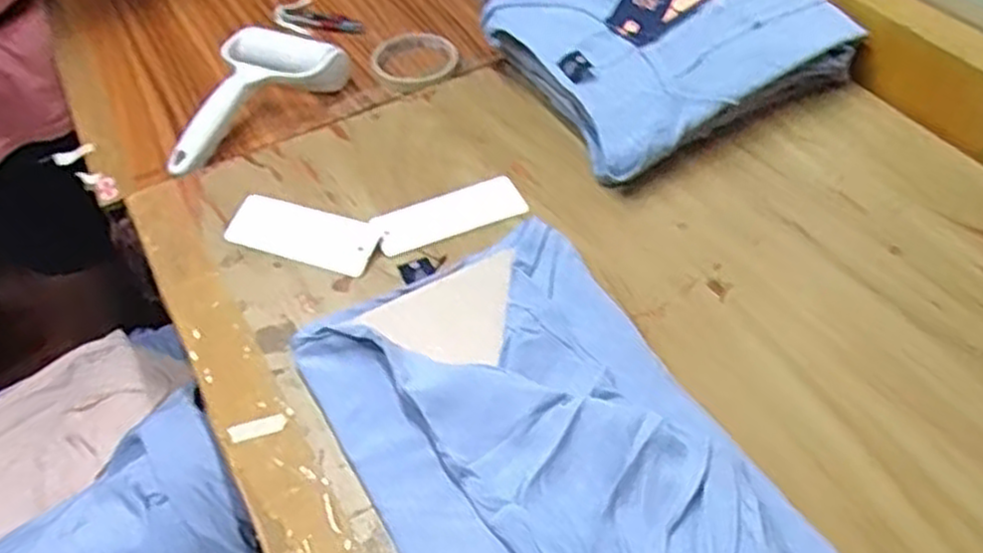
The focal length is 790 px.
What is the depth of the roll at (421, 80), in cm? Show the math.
Opposite edges: (375, 74), (455, 46)
Actual span ~ 8.2 cm
Span in pixels = sqrt((455 - 375)**2 + (74 - 46)**2) = 85 px
Depth = focal length * actual span / span in pixels = 790 * 8.2 / 85 = 76.2 cm
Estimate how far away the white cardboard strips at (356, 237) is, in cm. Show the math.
Opposite edges: (223, 235), (529, 210)
Actual span ~ 23.8 cm
Span in pixels = sqrt((529 - 223)**2 + (235 - 210)**2) = 307 px
Depth = focal length * actual span / span in pixels = 790 * 23.8 / 307 = 61.2 cm
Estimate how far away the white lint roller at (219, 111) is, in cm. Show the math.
Opposite edges: (166, 162), (351, 60)
Actual span ~ 18.6 cm
Span in pixels = sqrt((351 - 166)**2 + (162 - 60)**2) = 211 px
Depth = focal length * actual span / span in pixels = 790 * 18.6 / 211 = 69.6 cm
